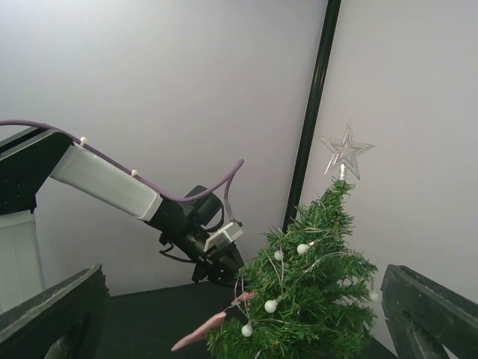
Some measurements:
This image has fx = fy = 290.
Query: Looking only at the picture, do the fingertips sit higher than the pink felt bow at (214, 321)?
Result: Yes
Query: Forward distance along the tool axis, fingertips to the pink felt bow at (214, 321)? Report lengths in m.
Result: ~0.219 meters
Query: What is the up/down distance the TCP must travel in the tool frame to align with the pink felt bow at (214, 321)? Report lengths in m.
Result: Down: 0.298 meters
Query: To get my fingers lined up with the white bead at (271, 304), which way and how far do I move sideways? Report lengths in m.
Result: Right: 0.040 meters
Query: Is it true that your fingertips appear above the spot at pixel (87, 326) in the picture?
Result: Yes
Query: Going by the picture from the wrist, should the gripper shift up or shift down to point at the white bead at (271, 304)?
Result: Down
